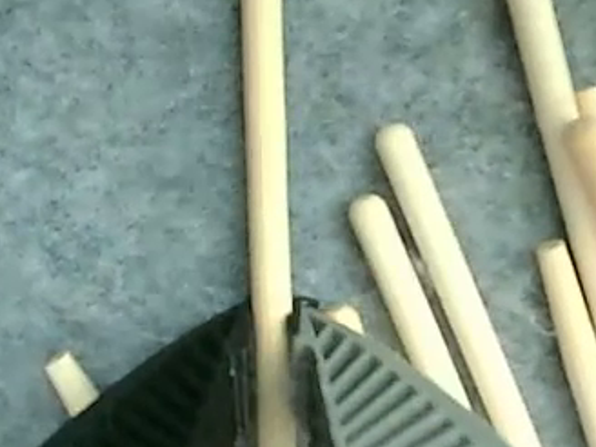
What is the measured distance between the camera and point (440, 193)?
11.4 cm

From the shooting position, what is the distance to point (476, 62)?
0.11 meters

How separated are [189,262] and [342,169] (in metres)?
0.02

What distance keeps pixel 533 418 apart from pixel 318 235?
0.04m

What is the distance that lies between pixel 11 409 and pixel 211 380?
3.1cm

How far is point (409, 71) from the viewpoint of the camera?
10.9 cm

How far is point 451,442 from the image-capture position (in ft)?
0.31

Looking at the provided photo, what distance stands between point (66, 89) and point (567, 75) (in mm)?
67

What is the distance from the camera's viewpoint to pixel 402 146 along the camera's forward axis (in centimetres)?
10.9

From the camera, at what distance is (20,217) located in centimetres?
10.9

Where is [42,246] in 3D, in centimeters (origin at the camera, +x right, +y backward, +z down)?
(-3.4, -11.0, 0.3)

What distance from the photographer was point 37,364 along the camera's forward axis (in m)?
0.11

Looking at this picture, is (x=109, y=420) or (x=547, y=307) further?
(x=547, y=307)

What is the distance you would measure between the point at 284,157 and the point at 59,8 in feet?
0.11

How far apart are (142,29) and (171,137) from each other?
0.046 feet

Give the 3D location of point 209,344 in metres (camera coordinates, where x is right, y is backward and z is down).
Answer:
(-0.012, -0.111, 0.016)

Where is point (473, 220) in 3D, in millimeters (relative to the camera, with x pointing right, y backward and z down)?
(25, -116, 0)

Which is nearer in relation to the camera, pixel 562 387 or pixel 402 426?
pixel 402 426

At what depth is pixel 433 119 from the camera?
111 millimetres

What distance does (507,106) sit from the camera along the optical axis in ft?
0.37
